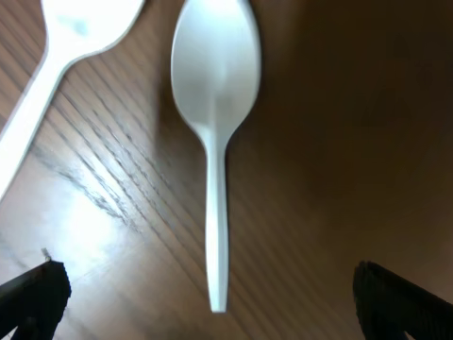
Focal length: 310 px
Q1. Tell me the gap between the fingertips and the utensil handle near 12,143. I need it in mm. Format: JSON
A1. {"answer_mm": 114}

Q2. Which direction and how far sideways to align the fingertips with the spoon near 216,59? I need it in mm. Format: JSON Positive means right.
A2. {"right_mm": 5}

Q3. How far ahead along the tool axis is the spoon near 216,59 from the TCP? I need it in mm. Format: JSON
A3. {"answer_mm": 68}

